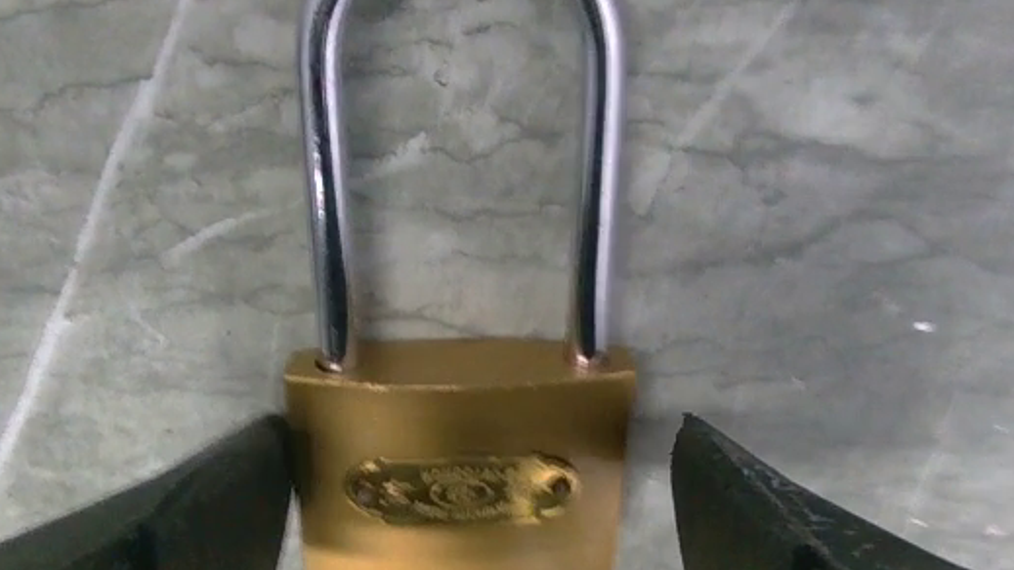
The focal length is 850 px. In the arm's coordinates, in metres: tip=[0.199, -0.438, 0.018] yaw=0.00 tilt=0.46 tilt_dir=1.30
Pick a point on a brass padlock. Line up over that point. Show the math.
Brass padlock: pixel (464, 432)
Where the gripper would land: (481, 428)
Gap right in the image ≈ -0.004 m
Gap up in the image ≈ 0.006 m
Image right, in the arm's axes = (cos(yaw), sin(yaw)) = (cos(0.00), sin(0.00)) = (1.000, 0.000)
Image up, in the arm's axes = (-sin(yaw), cos(yaw)) = (0.000, 1.000)
Move = gap right * image right + gap up * image up = -0.004 * (1.000, 0.000) + 0.006 * (0.000, 1.000) = (-0.004, 0.006) m
Target = tip + move = (0.199, -0.438) + (-0.004, 0.006) = (0.195, -0.432) m
Distance to move = sqrt((-0.004)^2 + 0.006^2) = 0.007 m
Lined up before moving (within 0.02 m)? 0.007 < 0.02, so yes
